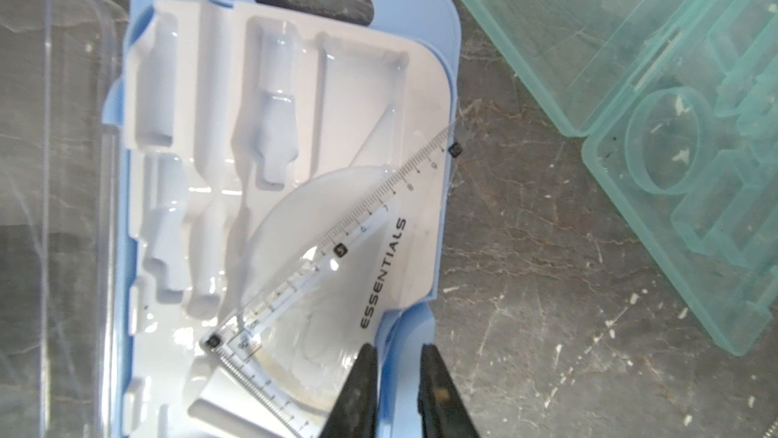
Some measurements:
Question: sideways move needed to align with the ruler at [233, 341]? Round it. Tell me briefly.
Answer: I'd say 2 in to the left.

Question: Need depth of the ruler at [233, 341] from the camera. Round it. Tell me briefly.
Answer: Its depth is about 4 in.

